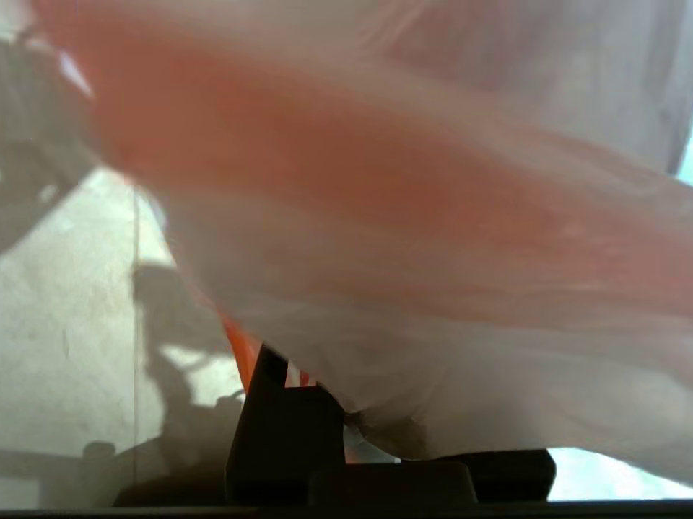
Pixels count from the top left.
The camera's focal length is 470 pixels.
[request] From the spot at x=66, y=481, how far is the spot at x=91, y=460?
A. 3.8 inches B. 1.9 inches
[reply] B
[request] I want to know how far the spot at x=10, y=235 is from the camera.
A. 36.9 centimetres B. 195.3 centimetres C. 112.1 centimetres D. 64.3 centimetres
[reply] A
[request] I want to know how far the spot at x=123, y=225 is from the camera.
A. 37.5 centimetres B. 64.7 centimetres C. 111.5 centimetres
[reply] A
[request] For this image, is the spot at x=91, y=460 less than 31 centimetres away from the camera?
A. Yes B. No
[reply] B
